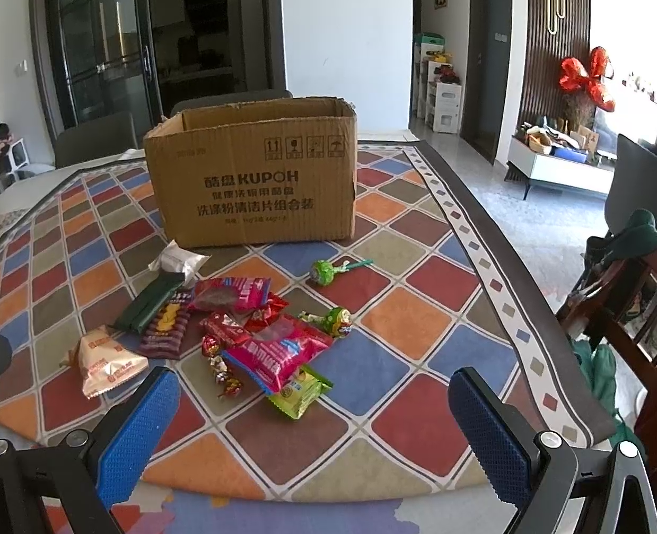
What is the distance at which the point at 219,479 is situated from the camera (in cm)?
17.3

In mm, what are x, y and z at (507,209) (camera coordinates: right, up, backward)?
(1226, 393, -1981)

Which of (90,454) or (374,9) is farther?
(374,9)

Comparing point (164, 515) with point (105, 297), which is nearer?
point (164, 515)

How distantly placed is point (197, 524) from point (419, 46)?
443.0 centimetres

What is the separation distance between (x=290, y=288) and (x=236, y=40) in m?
1.706

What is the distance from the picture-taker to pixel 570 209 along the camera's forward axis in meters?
2.039

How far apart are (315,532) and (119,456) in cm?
15.5

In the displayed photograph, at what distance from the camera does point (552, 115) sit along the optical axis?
6.521 feet

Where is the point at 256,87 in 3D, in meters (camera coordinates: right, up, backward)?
(-0.373, 0.961, -1.534)

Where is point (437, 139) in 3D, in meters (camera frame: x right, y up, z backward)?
(1.172, 1.365, -3.183)

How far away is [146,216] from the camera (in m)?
0.460

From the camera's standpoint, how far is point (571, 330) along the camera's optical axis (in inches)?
15.86

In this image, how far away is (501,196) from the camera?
2137 mm

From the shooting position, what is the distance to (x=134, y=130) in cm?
87.8

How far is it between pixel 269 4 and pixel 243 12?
0.896 feet

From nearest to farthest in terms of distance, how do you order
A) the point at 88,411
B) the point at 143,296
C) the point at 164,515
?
the point at 164,515
the point at 88,411
the point at 143,296

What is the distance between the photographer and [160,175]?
1.029 feet

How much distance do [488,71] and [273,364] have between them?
3.624 metres

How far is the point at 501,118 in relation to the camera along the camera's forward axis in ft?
8.179

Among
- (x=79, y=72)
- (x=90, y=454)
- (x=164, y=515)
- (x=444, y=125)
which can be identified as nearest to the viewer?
(x=90, y=454)

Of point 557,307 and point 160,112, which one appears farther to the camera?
point 160,112

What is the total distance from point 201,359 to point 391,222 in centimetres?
29.3
